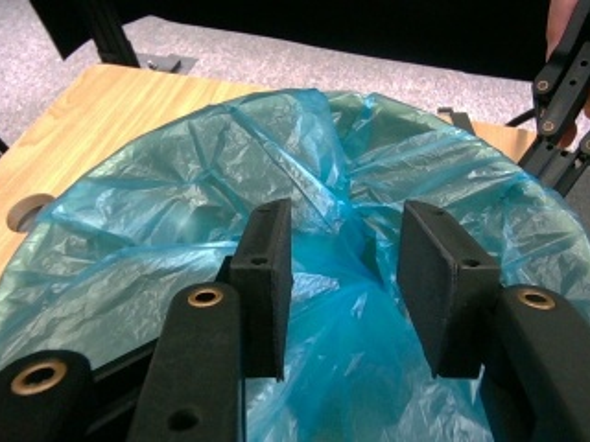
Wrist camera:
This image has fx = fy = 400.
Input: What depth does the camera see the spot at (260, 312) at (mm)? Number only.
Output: 76
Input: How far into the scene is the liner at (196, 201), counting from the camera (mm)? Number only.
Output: 164
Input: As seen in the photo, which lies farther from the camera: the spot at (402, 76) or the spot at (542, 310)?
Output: spot at (402, 76)
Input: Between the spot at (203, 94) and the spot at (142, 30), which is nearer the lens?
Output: spot at (203, 94)
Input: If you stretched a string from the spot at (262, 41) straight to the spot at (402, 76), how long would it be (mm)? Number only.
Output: 562
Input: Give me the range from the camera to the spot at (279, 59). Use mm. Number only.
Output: 1482
